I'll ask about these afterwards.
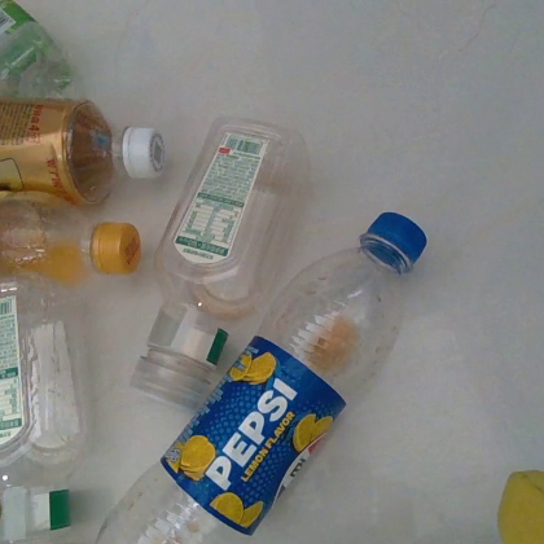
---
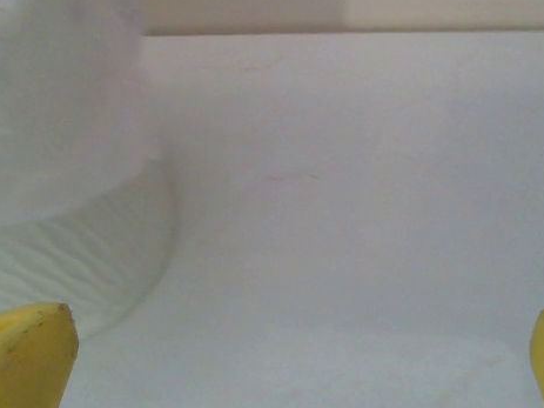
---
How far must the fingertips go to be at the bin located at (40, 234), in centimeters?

Around 24.2cm

